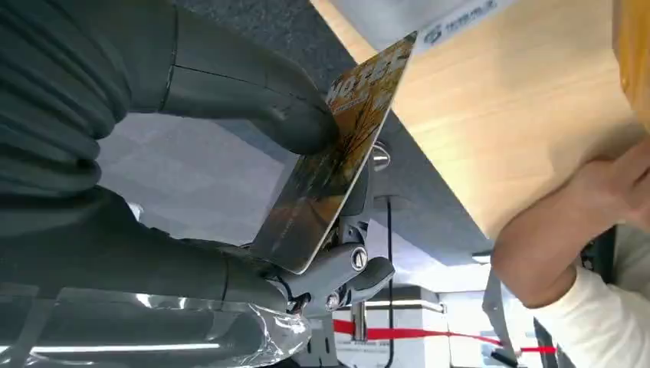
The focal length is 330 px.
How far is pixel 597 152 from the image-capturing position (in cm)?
31.6

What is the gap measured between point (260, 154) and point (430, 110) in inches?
66.33

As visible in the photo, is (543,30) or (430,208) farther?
(430,208)

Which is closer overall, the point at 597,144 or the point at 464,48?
the point at 464,48

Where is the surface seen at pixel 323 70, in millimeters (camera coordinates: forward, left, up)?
(1290, 8, 452)

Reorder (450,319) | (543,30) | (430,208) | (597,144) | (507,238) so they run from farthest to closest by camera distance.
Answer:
(450,319) > (430,208) > (507,238) > (597,144) > (543,30)

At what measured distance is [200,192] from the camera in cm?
236.1

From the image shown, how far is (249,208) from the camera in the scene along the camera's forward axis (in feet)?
8.599

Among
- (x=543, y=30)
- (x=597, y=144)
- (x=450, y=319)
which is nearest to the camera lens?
(x=543, y=30)

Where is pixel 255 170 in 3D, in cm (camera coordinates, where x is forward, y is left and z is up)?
(206.5, 43.1, 9.7)

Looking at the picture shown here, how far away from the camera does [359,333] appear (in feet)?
4.545

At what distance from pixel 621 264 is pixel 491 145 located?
51.5cm

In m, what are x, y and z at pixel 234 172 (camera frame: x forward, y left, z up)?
(2.087, 0.566, 0.089)

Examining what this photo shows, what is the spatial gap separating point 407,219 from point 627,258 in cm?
210.7

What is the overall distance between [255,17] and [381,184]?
1.307 m

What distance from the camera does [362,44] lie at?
0.216 m

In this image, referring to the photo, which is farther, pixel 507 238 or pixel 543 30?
pixel 507 238

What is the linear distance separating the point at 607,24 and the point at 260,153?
1778 millimetres

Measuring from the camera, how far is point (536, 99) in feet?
0.839

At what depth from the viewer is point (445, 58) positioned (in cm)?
22.5

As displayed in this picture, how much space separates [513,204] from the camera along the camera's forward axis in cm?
42.6

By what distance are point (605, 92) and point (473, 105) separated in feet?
0.304

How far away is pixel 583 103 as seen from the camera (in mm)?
257
